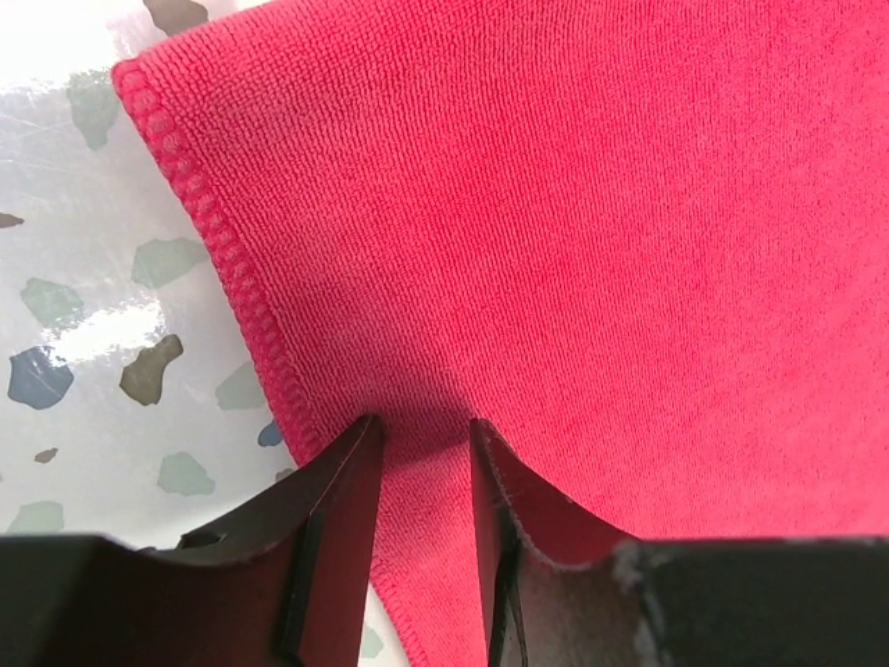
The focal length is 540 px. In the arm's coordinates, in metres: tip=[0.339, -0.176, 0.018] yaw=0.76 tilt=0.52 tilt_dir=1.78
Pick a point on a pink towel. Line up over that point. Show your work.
Pink towel: at (588, 225)
Where the gripper would land: (422, 424)
Gap right in the picture ≈ 0.046 m
Gap up in the picture ≈ 0.051 m
Picture right, in the arm's axes = (cos(yaw), sin(yaw)) = (cos(0.76), sin(0.76)) = (0.725, 0.689)
Picture up, in the arm's axes = (-sin(yaw), cos(yaw)) = (-0.689, 0.725)
Move = gap right * picture right + gap up * picture up = 0.046 * (0.725, 0.689) + 0.051 * (-0.689, 0.725) = (-0.002, 0.069) m
Target = tip + move = (0.339, -0.176) + (-0.002, 0.069) = (0.337, -0.107) m
Length of the move = sqrt((-0.002)^2 + 0.069^2) = 0.069 m
Lined up already (within 0.02 m)? 0.069 >= 0.02, so no
